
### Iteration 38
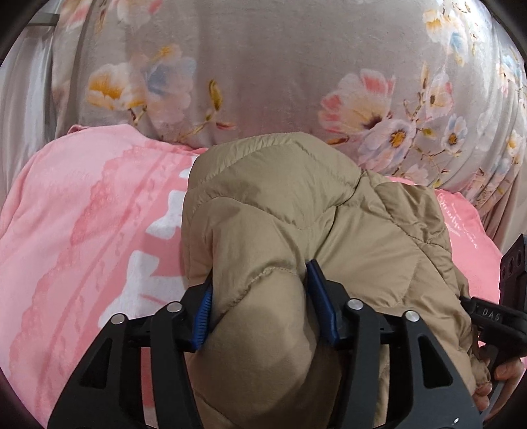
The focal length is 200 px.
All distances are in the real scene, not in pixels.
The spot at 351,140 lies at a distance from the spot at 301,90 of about 0.172 m.
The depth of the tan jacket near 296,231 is 0.121 m.
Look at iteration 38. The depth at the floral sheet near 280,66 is 0.311 m.
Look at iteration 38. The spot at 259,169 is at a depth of 0.140 m.

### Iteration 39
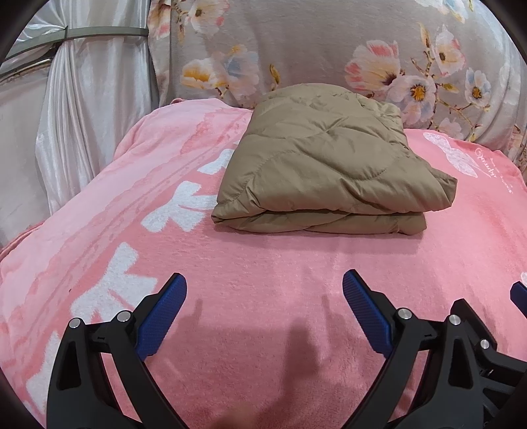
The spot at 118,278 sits 0.162 m from the camera.
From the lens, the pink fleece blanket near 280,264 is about 0.179 m away.
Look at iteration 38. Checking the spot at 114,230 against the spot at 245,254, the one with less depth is the spot at 245,254.
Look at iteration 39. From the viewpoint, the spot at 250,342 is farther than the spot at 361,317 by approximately 0.039 m.
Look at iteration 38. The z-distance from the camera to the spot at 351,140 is 0.430 m.
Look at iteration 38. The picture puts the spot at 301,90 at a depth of 0.344 m.
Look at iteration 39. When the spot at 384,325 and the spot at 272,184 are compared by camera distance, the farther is the spot at 272,184.
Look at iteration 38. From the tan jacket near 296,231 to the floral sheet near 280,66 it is 0.347 m.
